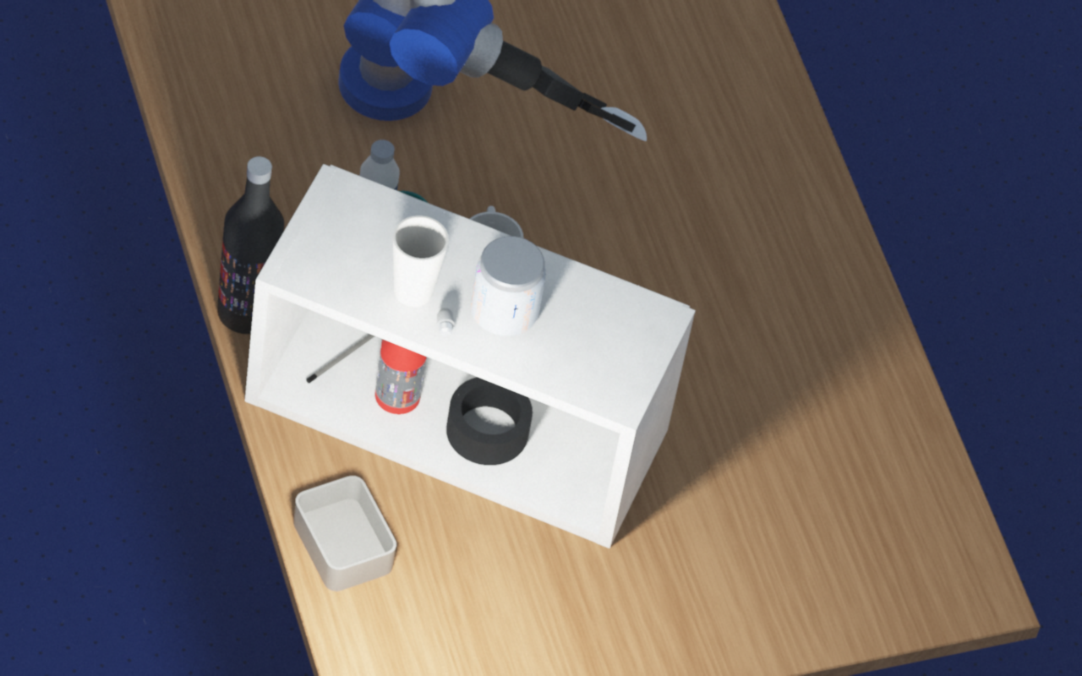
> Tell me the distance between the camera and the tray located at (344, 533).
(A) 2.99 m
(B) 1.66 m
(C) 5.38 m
C
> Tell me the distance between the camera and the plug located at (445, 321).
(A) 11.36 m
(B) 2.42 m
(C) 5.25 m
C
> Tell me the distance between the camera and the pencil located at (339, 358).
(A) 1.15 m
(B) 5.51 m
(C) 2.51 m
B
